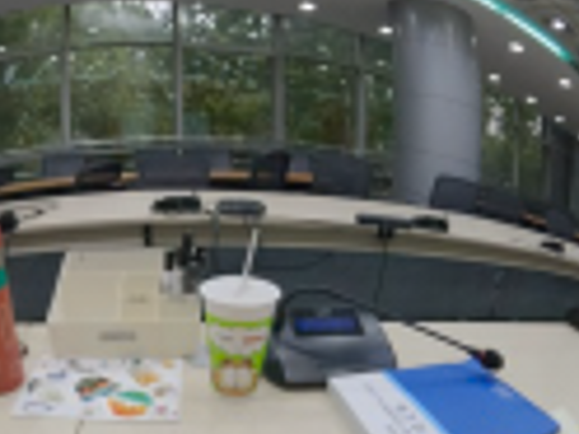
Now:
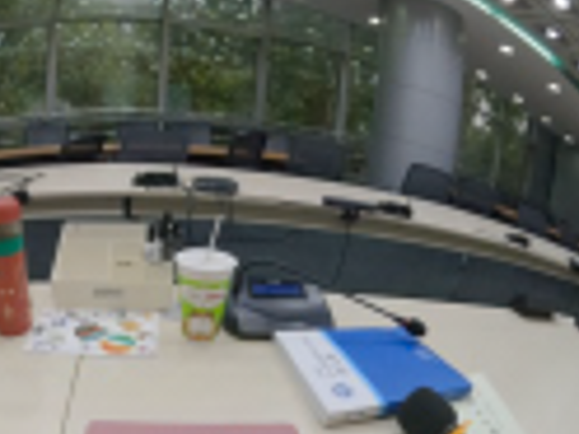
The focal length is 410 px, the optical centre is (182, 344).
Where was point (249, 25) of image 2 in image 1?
[261, 46]
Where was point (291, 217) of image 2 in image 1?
[324, 238]
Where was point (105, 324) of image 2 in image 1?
[114, 376]
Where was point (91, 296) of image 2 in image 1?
[97, 341]
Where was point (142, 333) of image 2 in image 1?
[161, 388]
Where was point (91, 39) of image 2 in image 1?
[104, 68]
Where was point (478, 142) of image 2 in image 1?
[495, 149]
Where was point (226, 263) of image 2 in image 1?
[266, 294]
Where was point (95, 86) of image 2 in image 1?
[113, 118]
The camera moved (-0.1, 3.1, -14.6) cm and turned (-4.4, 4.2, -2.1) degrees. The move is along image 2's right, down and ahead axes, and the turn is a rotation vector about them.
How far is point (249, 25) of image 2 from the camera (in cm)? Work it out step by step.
Same point in image 1: (261, 46)
Lens distortion: too large to triangulate
Estimated depth ~ 404.8 cm
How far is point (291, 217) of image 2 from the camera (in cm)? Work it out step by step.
Same point in image 1: (324, 238)
Lens distortion: too large to triangulate
Estimated depth ~ 175.6 cm
